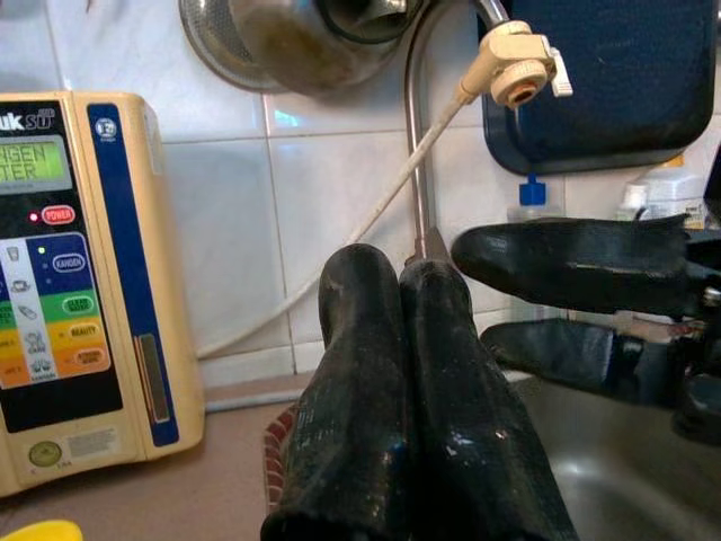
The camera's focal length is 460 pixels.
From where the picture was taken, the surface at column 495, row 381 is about 6 cm away.
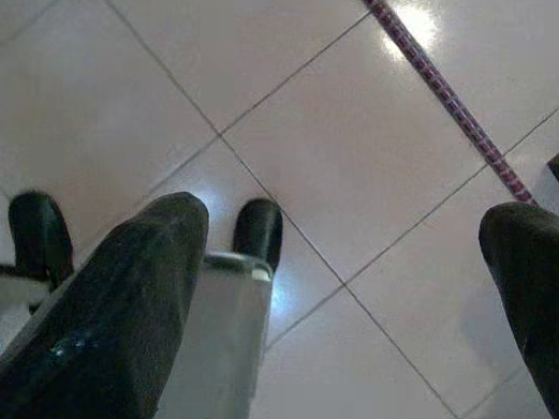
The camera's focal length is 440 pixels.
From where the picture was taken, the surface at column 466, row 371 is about 67 cm away.
